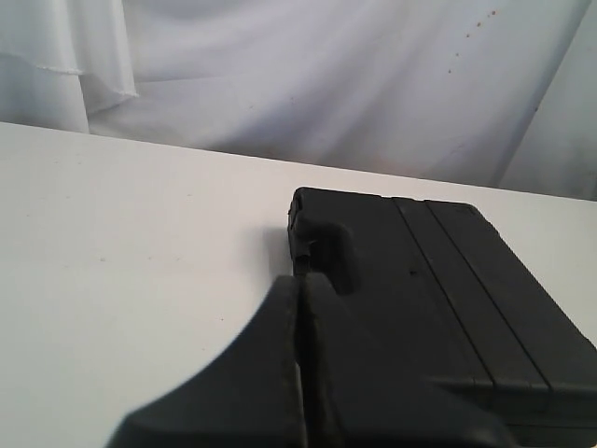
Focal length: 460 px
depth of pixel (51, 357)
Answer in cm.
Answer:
I'd say 33.2 centimetres.
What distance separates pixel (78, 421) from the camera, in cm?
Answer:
The depth is 29.4 centimetres.
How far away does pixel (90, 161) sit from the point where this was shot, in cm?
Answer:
I'd estimate 60.0 centimetres.
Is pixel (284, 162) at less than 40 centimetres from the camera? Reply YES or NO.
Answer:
NO
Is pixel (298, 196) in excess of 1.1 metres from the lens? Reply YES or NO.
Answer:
NO
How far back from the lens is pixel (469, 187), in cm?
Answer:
Looks like 68.8 centimetres.
